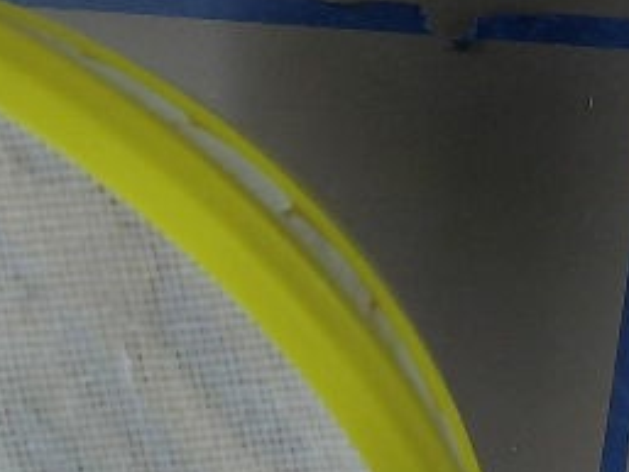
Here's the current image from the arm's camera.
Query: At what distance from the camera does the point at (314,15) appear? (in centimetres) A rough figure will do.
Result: About 39 cm.
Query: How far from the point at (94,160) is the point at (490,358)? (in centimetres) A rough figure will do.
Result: About 32 cm.
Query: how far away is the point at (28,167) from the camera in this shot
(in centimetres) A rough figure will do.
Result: About 15 cm.
